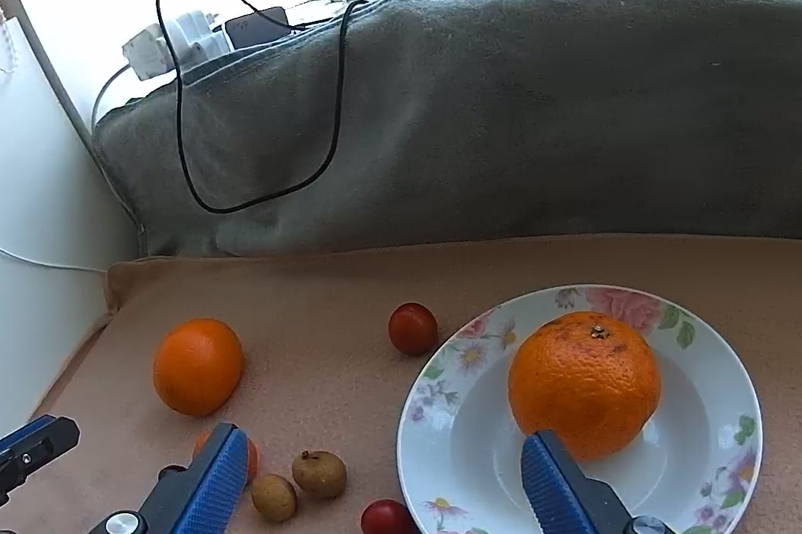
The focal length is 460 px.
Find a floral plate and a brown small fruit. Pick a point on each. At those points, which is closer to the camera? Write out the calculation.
Floral plate: at (689, 470), depth ~ 16.8 cm
Brown small fruit: at (318, 474), depth ~ 22.9 cm
Depths: 16.8 < 22.9
Closer to the camera: floral plate
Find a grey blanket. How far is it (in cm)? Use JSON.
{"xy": [610, 102], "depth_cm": 21.9}
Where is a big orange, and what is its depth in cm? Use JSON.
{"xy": [586, 373], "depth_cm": 17.7}
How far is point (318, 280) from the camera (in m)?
0.384
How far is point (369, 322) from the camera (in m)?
0.330
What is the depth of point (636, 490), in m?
0.180
